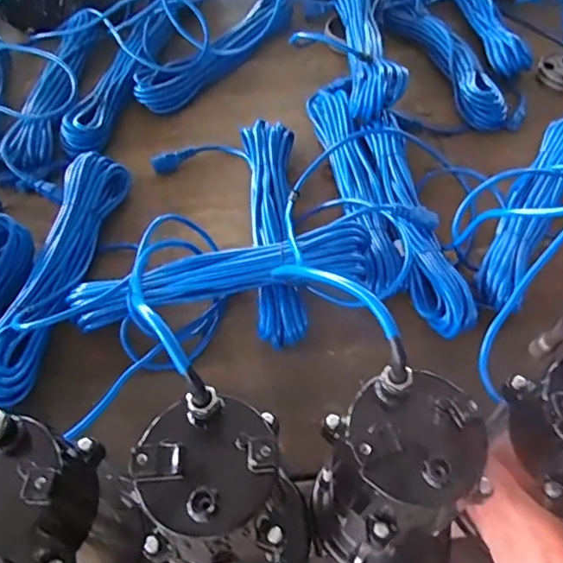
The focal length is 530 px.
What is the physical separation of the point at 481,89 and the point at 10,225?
0.681 metres

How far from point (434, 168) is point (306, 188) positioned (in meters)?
0.185

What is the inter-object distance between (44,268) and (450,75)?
0.693 metres

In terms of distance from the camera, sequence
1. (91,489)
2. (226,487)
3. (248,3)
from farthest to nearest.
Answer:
1. (248,3)
2. (91,489)
3. (226,487)

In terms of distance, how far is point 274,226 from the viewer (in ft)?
2.172

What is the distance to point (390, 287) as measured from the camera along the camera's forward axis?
613mm

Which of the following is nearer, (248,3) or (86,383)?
(86,383)

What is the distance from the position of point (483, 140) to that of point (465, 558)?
59.4 centimetres

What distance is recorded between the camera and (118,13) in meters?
0.920

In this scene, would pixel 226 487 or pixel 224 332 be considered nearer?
pixel 226 487

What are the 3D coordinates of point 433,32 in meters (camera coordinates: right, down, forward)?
(0.262, -0.430, 0.906)

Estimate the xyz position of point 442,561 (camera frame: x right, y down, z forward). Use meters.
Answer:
(0.143, 0.248, 0.477)

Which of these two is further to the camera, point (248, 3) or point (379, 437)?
point (248, 3)

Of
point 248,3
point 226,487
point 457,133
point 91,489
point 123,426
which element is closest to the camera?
point 226,487

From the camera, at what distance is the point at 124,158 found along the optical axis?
30.76 inches

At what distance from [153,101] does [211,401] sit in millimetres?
639

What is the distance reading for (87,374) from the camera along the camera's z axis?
598 mm

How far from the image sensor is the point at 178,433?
327 millimetres

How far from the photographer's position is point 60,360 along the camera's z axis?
0.615m

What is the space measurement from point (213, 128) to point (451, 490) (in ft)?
2.190

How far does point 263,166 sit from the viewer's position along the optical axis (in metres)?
0.719

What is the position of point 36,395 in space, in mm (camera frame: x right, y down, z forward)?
(-265, 124, 581)

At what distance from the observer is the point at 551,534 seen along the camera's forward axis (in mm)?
356
